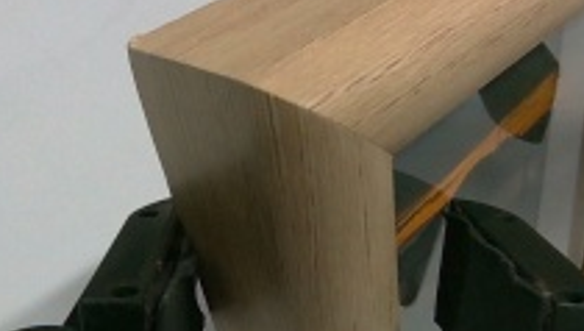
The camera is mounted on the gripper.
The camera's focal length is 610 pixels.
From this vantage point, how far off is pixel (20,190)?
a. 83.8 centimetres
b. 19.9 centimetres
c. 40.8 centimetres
b
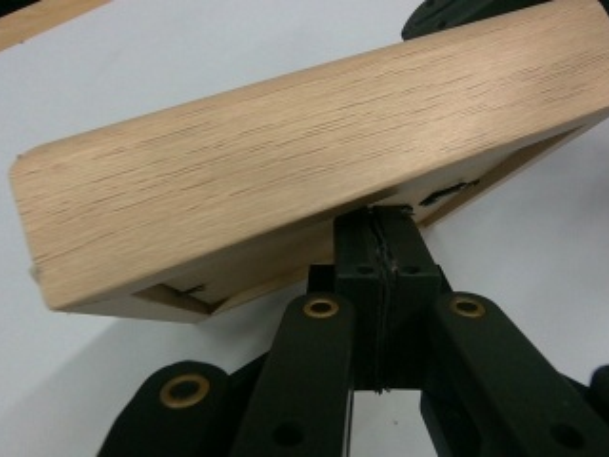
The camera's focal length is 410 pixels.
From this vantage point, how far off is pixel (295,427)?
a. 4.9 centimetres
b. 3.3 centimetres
a
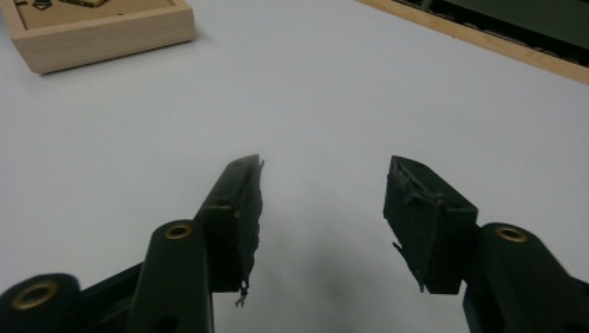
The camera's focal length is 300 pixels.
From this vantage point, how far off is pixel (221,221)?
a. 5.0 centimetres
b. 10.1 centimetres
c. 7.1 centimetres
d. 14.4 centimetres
c
